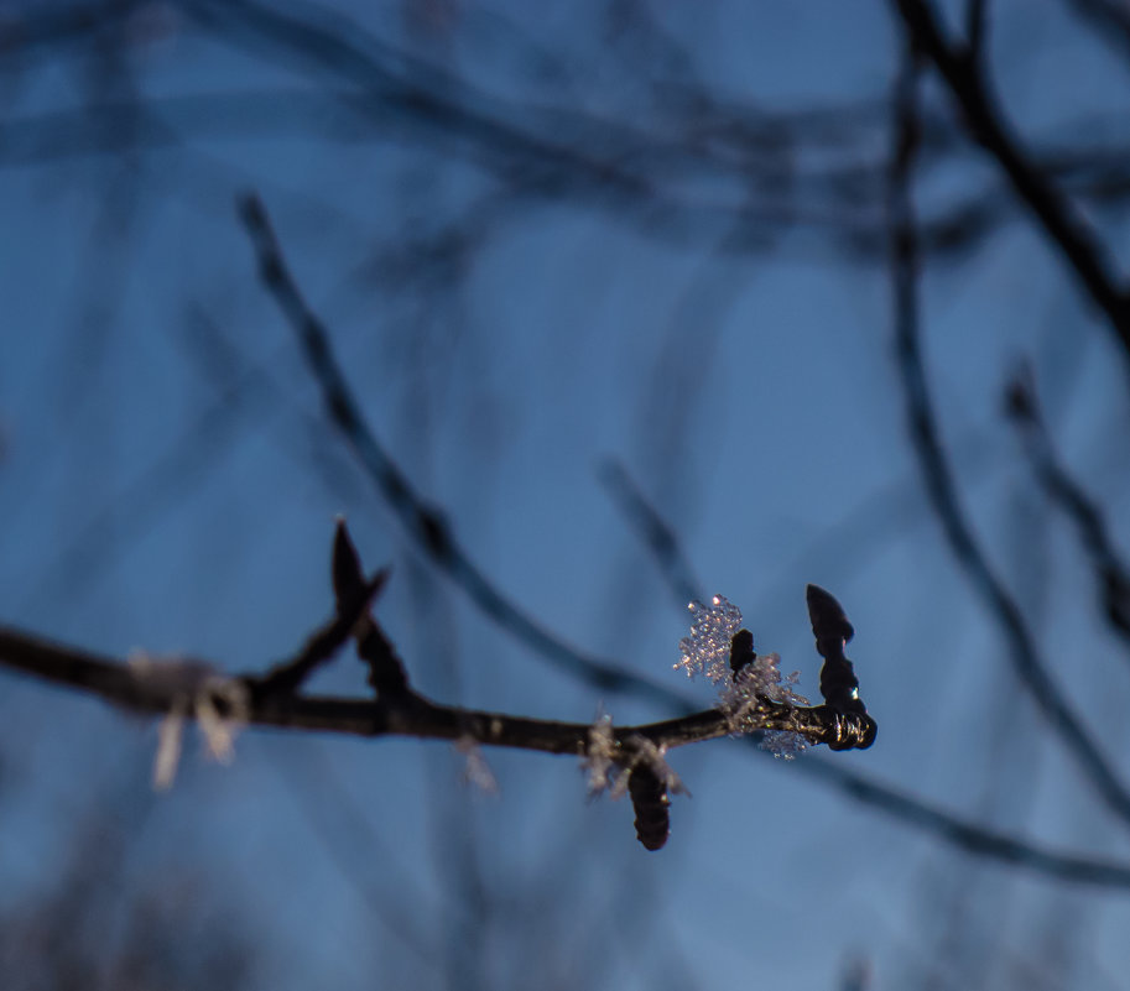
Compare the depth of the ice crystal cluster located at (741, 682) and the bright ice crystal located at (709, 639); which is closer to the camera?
the ice crystal cluster

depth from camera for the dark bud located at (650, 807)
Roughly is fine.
5 inches

